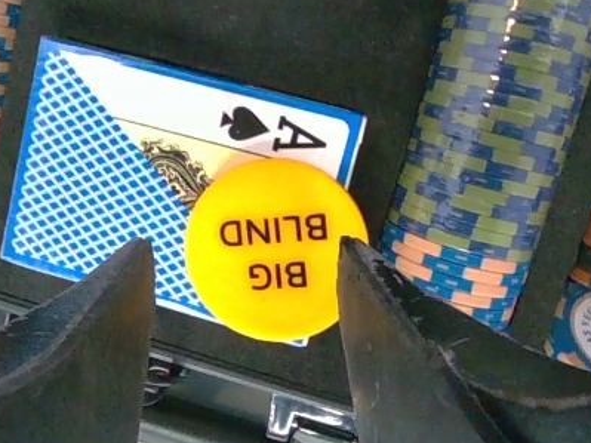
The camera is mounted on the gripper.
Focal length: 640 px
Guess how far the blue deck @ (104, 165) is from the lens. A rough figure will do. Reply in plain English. The camera is 7 inches from the blue deck @ (104, 165).
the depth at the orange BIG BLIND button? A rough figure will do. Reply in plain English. I'd estimate 7 inches.
